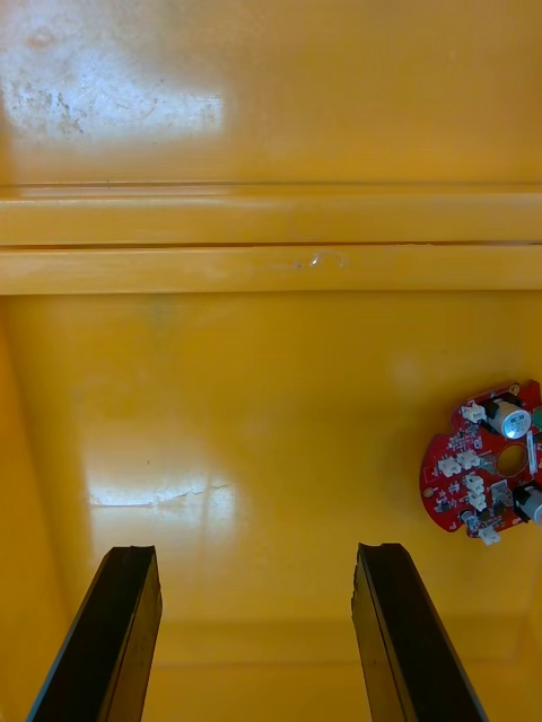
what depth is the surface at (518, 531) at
roughly 26.6 centimetres

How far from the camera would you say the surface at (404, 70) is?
roughly 18.5 centimetres

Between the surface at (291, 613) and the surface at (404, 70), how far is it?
roughly 30.7 centimetres

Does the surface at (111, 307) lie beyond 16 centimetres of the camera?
yes

